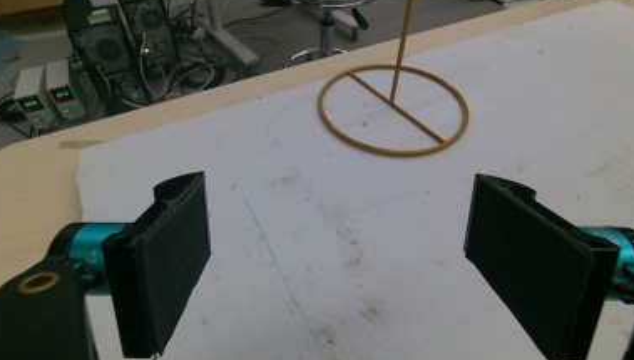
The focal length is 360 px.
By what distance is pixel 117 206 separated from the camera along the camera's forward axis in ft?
1.02

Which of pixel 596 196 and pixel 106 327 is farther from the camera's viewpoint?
pixel 596 196

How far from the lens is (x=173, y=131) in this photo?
0.38m

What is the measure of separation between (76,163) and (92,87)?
1306 mm

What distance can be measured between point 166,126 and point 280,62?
54.58 inches

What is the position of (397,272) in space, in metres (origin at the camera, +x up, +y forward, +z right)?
(-0.068, 0.270, 0.059)

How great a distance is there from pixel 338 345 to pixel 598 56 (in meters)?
0.50

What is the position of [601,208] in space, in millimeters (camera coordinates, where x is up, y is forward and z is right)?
(-24, 310, 237)

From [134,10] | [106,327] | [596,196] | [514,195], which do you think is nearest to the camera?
[514,195]

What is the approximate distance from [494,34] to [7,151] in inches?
24.69

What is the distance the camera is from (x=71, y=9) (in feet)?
4.11

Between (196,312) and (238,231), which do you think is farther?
(238,231)

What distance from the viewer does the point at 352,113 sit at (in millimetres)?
394

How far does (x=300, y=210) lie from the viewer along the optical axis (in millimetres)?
307

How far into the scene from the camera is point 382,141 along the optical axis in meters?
0.36

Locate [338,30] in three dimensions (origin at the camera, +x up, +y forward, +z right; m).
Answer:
(0.761, 1.854, 0.110)

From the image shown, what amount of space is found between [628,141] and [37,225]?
564mm

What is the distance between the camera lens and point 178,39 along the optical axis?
1801 millimetres

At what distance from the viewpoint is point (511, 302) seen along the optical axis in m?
0.09

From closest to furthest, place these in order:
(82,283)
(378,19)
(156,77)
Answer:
(82,283), (156,77), (378,19)

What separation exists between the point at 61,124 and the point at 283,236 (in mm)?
1503

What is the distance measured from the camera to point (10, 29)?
1978mm

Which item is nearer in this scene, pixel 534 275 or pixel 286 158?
pixel 534 275
